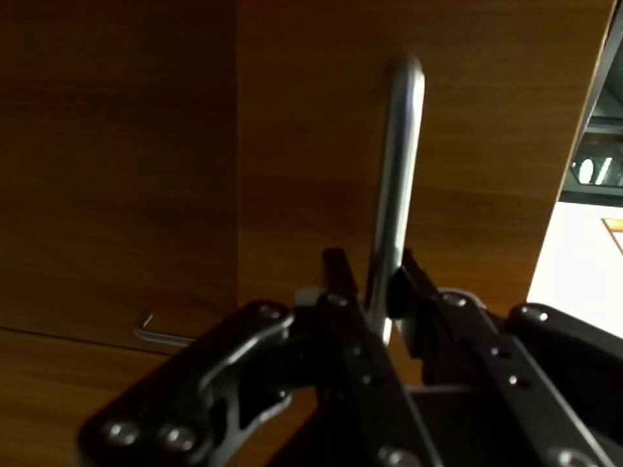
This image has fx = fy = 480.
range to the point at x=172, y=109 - 14.2 inches
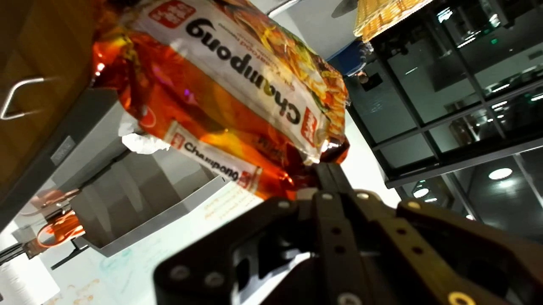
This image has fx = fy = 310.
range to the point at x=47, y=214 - 34.3 inches
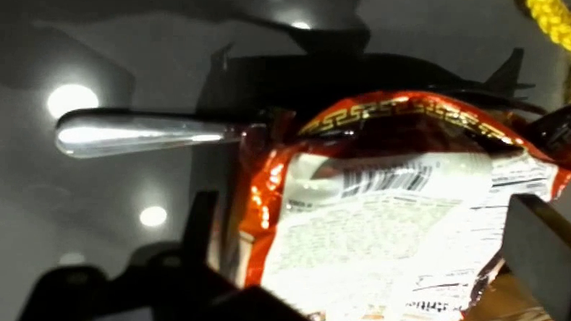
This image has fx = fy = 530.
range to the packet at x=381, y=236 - 8.5 inches
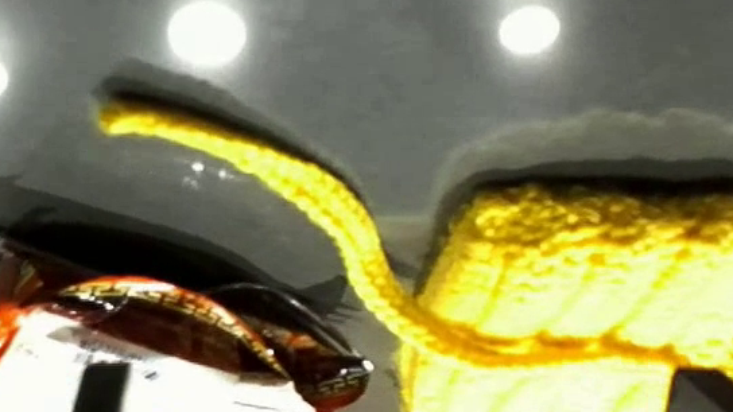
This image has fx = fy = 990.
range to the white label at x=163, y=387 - 12.8 inches
